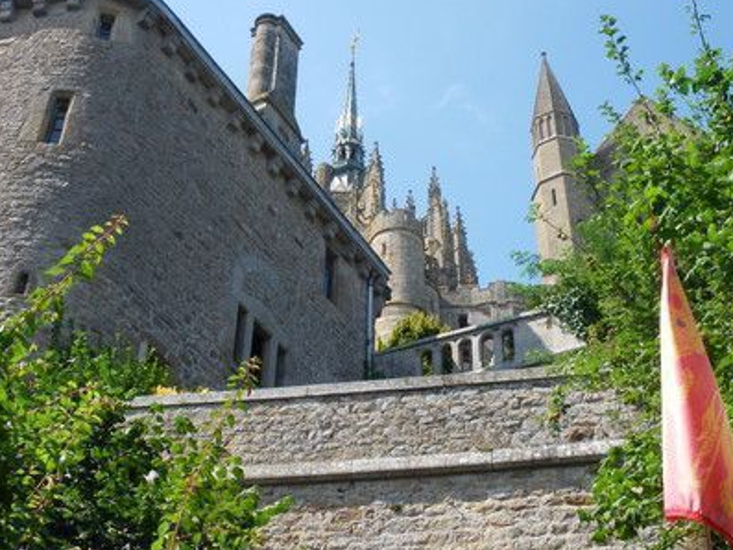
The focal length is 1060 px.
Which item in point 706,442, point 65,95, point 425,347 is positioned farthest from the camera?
point 425,347

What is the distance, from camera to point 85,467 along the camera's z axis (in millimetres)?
6943

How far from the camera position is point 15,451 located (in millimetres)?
5722

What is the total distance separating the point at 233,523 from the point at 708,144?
4.30 meters

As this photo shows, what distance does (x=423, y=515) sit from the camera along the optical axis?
8774 mm

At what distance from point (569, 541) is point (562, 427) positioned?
3.88 feet

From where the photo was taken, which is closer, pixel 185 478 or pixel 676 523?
pixel 185 478

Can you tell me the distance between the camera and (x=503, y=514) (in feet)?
28.4

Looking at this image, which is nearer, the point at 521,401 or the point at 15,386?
the point at 15,386

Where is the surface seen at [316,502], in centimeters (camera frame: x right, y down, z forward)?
(-42, 193, 903)

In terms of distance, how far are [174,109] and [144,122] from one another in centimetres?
81

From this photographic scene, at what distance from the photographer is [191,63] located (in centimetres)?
1625

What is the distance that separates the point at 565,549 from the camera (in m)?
8.38

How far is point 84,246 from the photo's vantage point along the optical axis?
637cm

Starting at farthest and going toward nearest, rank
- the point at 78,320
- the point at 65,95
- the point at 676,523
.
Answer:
the point at 65,95 > the point at 78,320 > the point at 676,523

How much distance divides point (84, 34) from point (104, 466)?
9.94 metres

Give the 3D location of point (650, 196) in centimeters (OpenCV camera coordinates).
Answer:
(190, -52, 700)

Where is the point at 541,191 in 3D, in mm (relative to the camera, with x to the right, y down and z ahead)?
(6952, -3331, 41593)

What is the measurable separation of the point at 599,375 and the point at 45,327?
20.8 ft

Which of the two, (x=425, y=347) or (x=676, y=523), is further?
(x=425, y=347)

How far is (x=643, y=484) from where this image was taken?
287 inches

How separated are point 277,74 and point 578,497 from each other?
14302 millimetres

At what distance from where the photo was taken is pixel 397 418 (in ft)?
31.9
